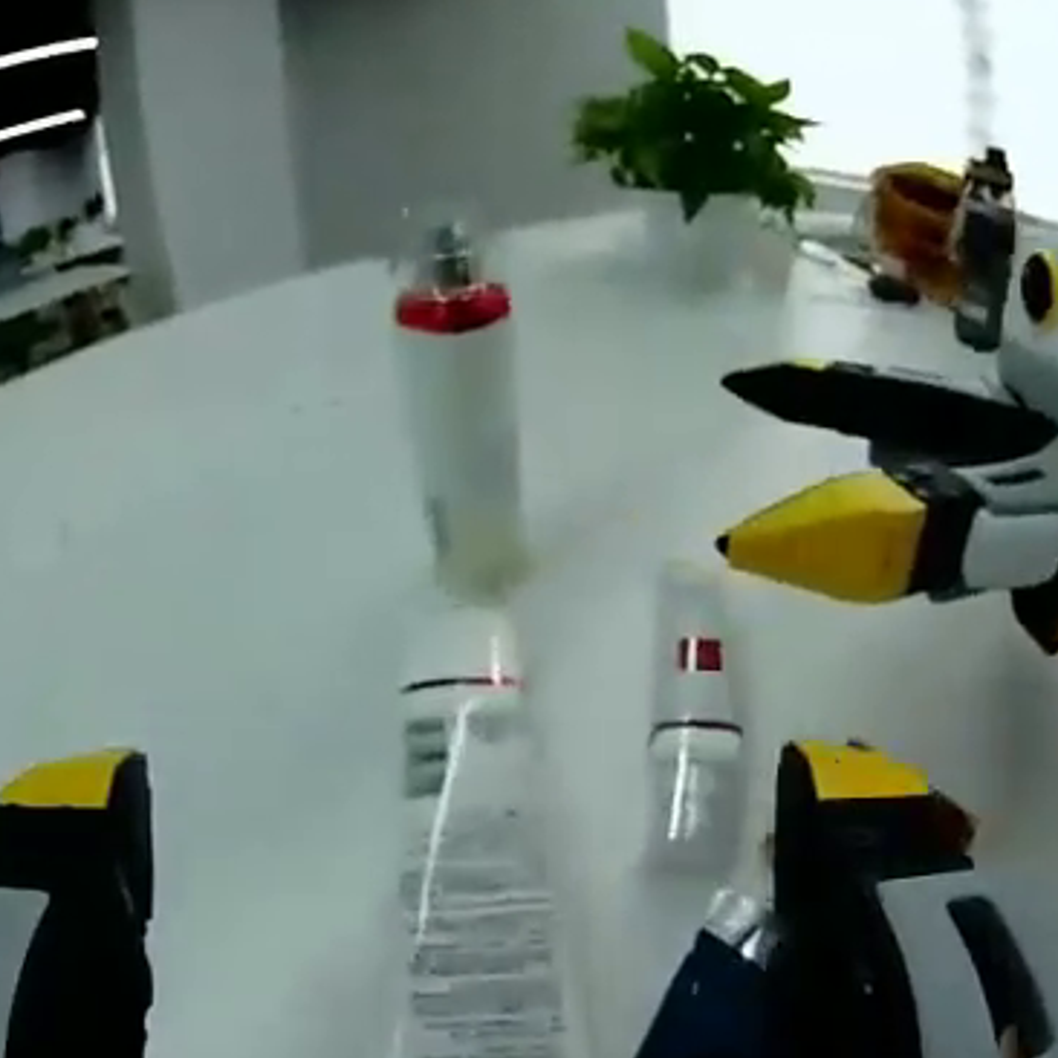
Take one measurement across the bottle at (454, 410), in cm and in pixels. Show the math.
Physical size ≈ 4.5 cm
Endpoints: (405, 413), (514, 408)
Size in pixels = √((514 − 405)² + (413 − 408)²) = 109 px
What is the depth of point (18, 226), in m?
3.529
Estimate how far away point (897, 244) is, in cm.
75.4
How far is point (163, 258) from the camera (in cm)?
239.3
